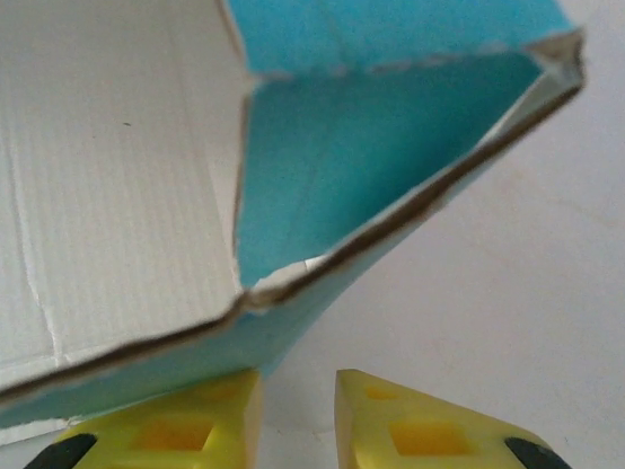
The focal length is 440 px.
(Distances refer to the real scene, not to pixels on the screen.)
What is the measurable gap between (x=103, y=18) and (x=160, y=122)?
0.053 metres

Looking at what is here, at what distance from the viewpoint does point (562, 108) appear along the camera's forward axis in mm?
200

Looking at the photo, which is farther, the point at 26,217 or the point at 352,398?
the point at 26,217

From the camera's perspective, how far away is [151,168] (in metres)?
0.157

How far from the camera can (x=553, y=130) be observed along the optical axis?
198mm

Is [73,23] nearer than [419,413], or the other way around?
[419,413]

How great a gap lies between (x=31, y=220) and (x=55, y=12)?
87 mm

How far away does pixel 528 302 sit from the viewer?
17.0cm

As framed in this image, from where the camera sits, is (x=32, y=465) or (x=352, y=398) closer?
(x=32, y=465)

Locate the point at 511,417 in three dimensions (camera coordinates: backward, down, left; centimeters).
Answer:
(-15.6, 6.3, -6.9)

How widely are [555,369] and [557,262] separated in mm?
41

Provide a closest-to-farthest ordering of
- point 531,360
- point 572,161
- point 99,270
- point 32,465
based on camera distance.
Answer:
point 32,465, point 99,270, point 531,360, point 572,161

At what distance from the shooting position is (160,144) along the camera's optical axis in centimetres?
16.1

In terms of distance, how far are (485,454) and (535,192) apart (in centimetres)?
15.0

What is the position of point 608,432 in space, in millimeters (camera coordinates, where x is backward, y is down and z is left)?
(-161, 70, -105)

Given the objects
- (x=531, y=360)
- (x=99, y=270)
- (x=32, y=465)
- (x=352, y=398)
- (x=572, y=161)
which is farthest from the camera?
(x=572, y=161)

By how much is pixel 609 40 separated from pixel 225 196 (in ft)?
0.672

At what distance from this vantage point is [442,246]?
0.560 feet

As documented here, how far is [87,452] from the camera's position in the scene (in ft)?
0.194

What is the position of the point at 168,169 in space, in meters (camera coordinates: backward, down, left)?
(-0.158, -0.024, 0.052)

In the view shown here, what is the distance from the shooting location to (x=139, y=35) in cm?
17.2

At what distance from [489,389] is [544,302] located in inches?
1.62

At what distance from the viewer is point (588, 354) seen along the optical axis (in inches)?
6.65
